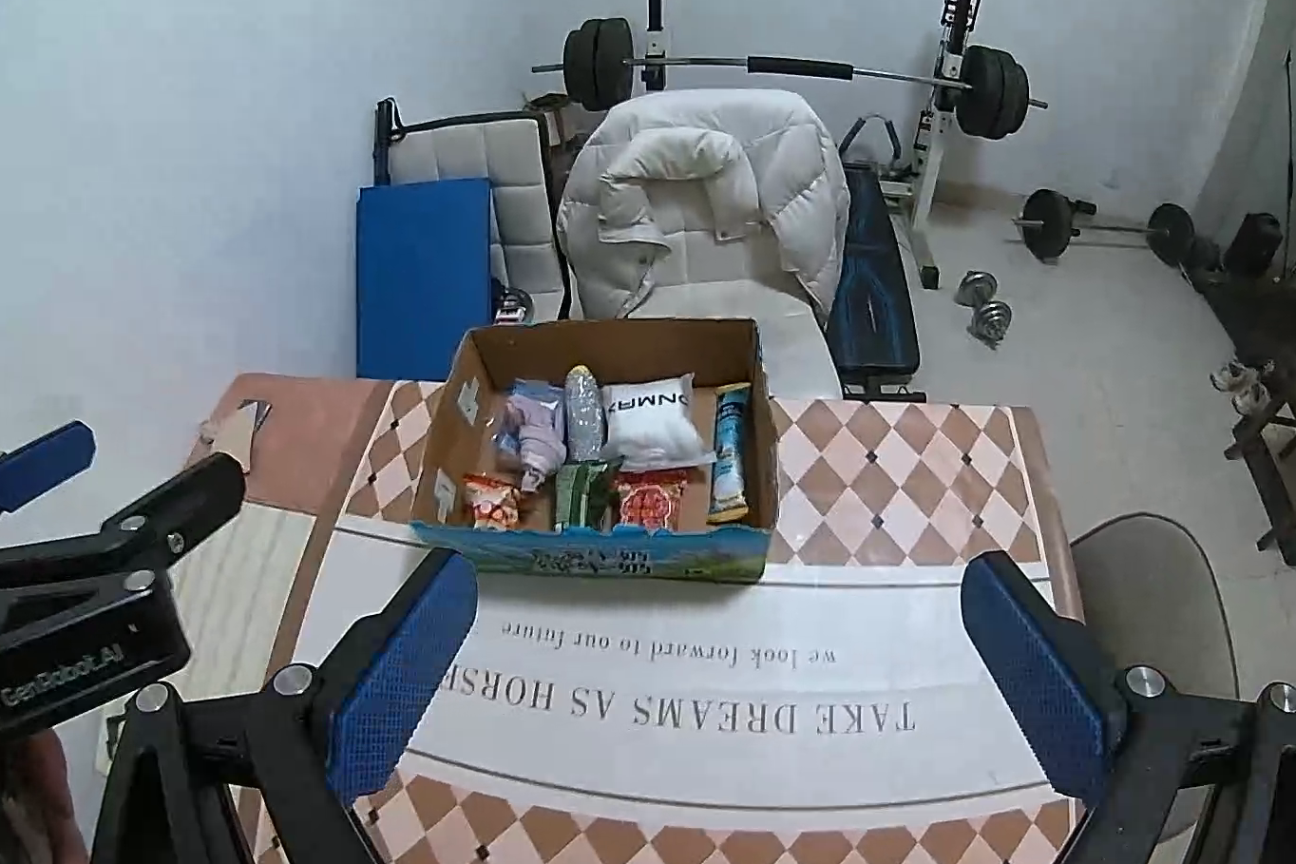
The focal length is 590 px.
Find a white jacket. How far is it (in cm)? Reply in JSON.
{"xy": [697, 184], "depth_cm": 110.8}
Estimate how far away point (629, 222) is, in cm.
110.3
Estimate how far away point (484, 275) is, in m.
1.08
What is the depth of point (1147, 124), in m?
1.80
